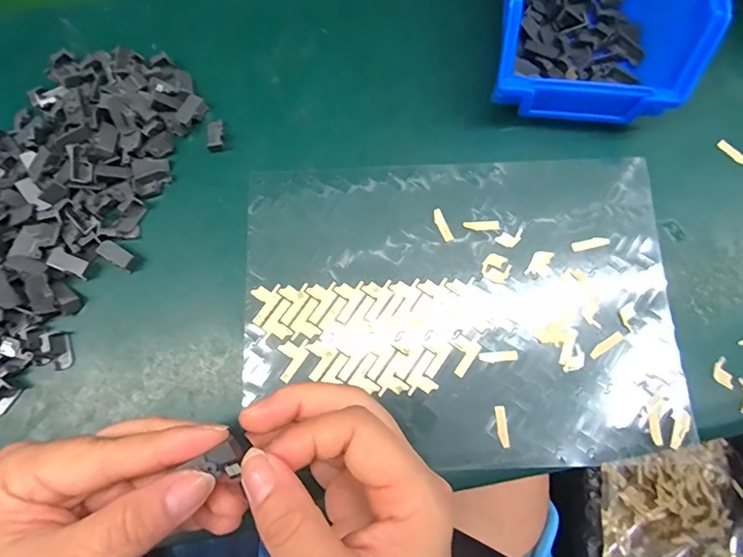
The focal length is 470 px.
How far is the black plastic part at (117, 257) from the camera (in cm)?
28.7
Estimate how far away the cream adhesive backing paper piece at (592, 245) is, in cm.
28.1
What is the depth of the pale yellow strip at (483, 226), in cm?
28.6
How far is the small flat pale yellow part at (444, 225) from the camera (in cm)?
28.4
